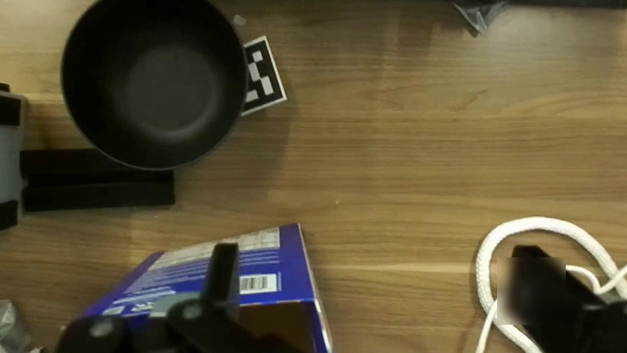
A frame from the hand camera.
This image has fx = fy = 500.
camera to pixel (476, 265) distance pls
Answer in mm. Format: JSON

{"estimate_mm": 570}

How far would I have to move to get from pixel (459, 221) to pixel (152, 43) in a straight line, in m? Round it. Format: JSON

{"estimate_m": 0.38}

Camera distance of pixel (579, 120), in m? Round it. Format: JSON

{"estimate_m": 0.57}

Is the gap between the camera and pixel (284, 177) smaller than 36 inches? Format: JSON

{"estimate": true}

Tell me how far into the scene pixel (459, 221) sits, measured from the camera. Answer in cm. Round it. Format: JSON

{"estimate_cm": 57}

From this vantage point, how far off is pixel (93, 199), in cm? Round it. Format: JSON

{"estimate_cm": 51}

